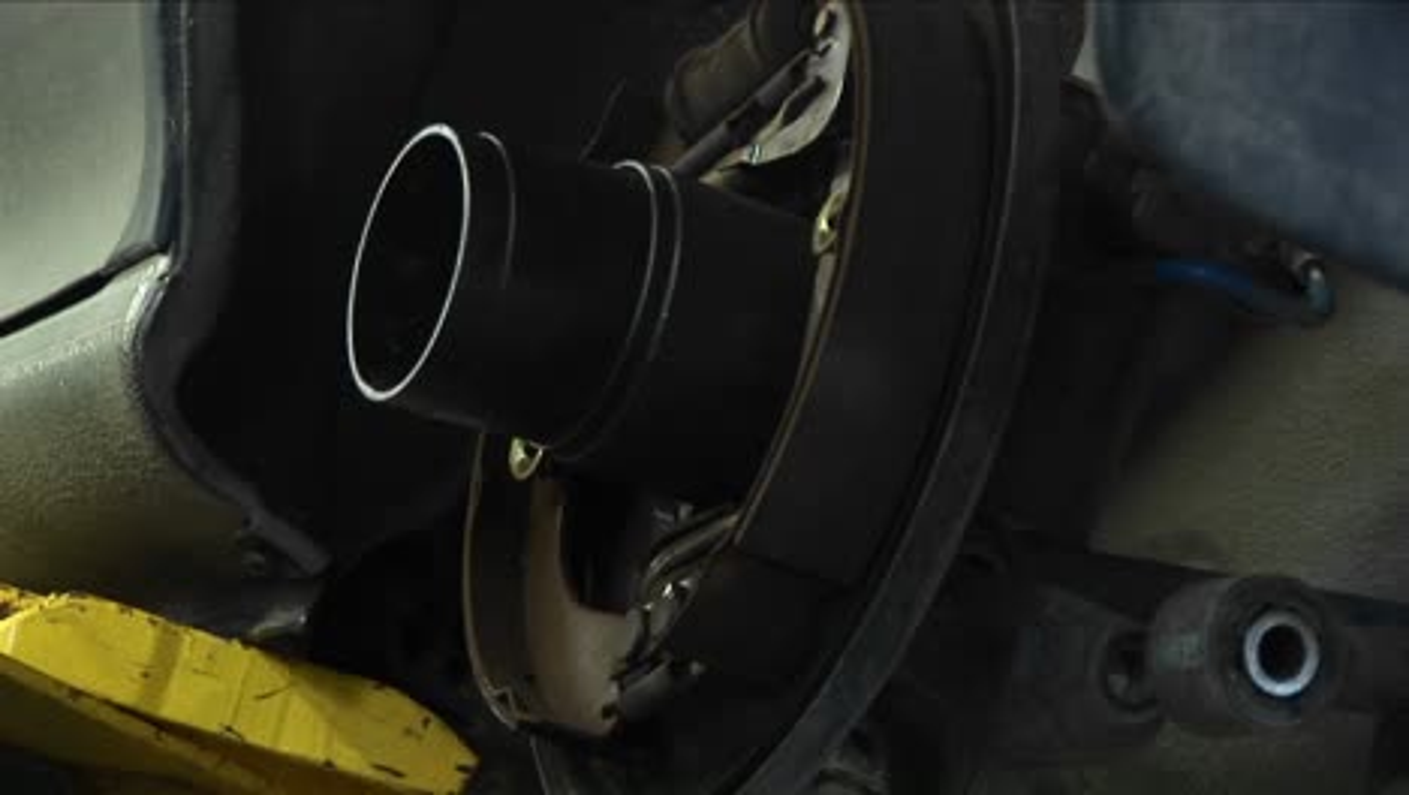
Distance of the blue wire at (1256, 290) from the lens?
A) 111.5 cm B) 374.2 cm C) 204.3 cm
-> A
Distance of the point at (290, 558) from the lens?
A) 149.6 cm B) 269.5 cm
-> A
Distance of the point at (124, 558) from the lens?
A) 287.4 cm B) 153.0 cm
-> B
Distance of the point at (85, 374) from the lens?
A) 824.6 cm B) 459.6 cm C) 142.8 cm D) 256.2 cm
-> C
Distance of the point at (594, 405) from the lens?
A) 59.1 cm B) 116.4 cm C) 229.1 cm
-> B
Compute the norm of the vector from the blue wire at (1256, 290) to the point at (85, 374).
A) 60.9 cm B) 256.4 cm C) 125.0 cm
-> A
